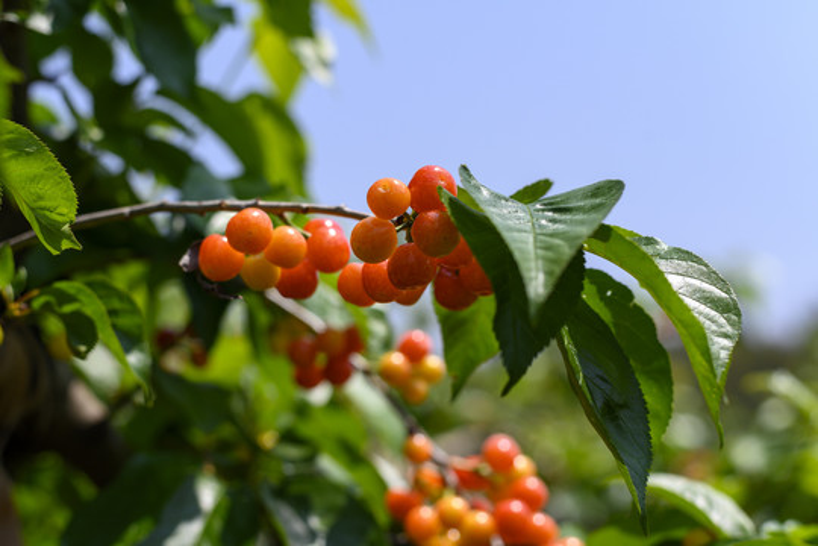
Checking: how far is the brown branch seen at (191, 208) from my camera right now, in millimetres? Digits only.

371

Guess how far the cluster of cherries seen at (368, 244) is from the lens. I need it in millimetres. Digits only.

362

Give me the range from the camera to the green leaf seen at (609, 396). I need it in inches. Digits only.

13.4

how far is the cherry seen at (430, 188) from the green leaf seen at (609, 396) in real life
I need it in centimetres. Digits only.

8.2

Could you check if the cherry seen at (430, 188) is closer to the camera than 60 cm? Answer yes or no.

Yes.

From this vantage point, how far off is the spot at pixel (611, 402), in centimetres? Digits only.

34.1

